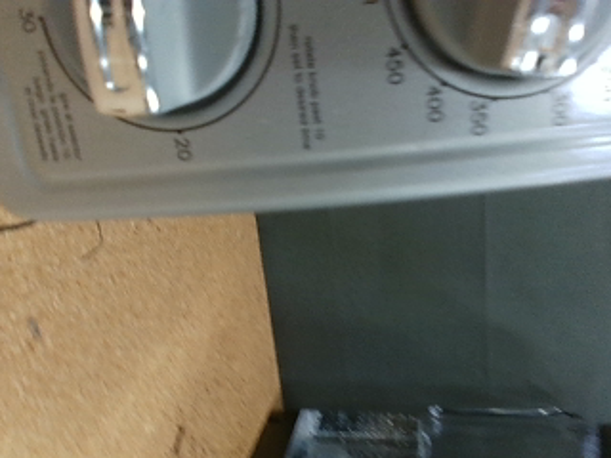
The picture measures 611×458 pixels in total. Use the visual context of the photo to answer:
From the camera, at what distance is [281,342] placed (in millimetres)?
554

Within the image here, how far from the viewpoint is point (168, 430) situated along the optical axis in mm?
342

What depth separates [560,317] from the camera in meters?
0.48

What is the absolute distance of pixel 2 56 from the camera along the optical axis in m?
0.11

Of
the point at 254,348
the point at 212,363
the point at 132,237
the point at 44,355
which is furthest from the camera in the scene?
the point at 254,348

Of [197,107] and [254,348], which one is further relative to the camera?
[254,348]

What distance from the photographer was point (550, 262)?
46.7 cm

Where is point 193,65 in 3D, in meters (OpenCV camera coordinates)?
(-0.020, -0.027, 0.099)

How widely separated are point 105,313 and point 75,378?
3.6 cm

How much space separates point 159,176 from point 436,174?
5.2 centimetres

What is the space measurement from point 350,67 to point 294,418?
0.47 m

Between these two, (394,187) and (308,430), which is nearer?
(394,187)

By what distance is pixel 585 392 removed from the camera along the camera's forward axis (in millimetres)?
511

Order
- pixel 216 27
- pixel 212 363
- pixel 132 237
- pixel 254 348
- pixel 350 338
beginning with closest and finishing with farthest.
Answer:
pixel 216 27 → pixel 132 237 → pixel 212 363 → pixel 254 348 → pixel 350 338

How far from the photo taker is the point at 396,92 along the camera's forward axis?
0.340ft

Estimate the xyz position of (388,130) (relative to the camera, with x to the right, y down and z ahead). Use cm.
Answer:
(1.3, -1.7, 10.6)

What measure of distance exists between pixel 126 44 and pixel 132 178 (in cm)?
3.2

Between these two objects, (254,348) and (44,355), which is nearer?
(44,355)

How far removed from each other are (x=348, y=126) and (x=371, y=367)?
46.6 cm

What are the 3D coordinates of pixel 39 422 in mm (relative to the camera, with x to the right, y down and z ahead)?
(-110, 78, 235)

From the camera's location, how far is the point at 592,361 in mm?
497

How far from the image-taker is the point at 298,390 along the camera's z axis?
22.41 inches

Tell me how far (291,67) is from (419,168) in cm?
3.0
